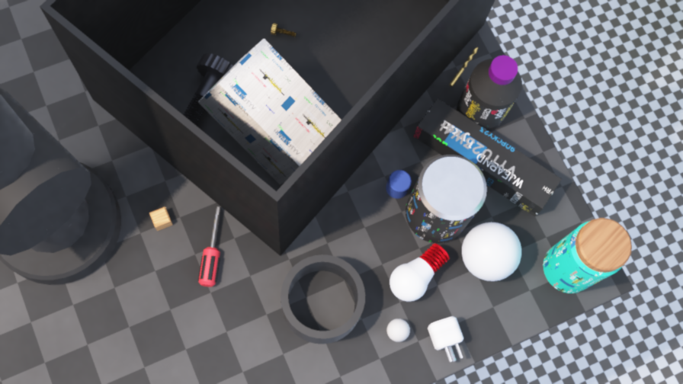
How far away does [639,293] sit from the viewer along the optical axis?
1777 mm

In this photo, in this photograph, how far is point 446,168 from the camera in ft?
2.867

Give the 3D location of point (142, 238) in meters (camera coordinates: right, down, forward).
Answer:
(-0.229, 0.053, 0.944)

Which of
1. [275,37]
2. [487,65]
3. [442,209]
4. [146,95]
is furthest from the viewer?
[275,37]

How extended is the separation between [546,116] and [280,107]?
44.77 inches

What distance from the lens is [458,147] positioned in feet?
3.158

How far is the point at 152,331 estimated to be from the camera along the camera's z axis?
2.994 ft

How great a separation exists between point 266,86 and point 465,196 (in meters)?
0.246

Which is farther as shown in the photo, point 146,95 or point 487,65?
point 487,65

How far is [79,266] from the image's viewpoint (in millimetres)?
895

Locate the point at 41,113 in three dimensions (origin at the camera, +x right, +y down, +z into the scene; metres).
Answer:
(-0.361, -0.094, 0.982)

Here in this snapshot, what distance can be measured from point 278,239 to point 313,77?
9.47 inches

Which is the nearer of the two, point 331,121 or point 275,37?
point 331,121

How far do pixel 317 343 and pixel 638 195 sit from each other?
1.175 metres

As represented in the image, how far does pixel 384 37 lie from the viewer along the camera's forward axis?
1.036 m

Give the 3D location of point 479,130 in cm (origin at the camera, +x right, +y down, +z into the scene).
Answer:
(16.3, -7.3, 97.0)

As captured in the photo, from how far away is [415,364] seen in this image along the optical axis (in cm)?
91.9

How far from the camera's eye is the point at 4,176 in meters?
0.681

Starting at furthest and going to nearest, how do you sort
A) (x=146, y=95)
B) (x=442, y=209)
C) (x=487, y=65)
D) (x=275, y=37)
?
(x=275, y=37) → (x=487, y=65) → (x=442, y=209) → (x=146, y=95)

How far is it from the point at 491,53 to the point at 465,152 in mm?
160

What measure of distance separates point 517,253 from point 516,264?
0.012 m

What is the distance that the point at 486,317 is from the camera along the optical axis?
0.939m
